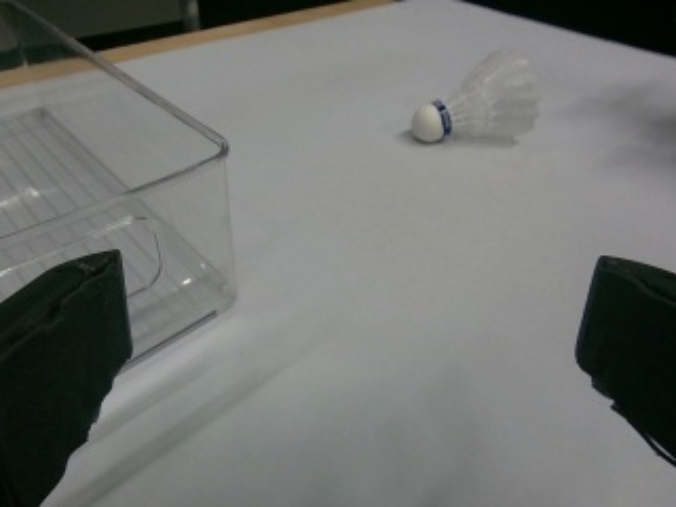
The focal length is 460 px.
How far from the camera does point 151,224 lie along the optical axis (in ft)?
0.492

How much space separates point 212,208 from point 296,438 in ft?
0.294

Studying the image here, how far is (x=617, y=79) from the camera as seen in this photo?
0.459 metres

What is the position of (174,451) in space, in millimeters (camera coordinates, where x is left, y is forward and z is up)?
(58, 158, -70)

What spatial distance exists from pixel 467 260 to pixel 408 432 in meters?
0.105

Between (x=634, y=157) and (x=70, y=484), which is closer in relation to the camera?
(x=70, y=484)

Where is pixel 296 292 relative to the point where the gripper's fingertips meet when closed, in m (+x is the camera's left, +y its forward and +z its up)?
(0.023, 0.105, -0.011)

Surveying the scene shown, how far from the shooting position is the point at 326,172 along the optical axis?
0.978ft

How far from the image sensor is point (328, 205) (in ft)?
0.890

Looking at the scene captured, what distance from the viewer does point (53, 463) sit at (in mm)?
65

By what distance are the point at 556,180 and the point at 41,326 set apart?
0.317 m

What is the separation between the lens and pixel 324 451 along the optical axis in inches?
6.47

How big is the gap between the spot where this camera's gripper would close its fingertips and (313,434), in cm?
8.1

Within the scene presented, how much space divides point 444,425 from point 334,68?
35.3 cm

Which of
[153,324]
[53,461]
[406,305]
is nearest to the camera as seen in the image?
[53,461]

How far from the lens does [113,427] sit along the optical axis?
0.162 metres

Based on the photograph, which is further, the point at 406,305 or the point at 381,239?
the point at 381,239

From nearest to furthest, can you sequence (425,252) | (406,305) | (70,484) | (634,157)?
(70,484)
(406,305)
(425,252)
(634,157)

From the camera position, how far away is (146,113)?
0.193 meters

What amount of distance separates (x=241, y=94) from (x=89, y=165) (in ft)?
0.472

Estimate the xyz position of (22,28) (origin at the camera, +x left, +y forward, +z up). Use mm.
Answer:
(207, 287, 148)

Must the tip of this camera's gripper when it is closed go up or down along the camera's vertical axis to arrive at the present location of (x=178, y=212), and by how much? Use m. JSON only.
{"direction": "up", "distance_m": 0.022}

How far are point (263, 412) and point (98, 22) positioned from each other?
128.6 cm

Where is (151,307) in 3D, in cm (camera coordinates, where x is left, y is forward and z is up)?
(7.4, 17.6, -2.1)

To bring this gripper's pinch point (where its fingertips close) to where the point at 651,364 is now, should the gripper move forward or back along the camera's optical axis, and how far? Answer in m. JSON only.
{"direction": "back", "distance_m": 0.038}

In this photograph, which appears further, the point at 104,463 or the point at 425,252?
the point at 425,252

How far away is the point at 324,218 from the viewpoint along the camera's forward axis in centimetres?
26.3
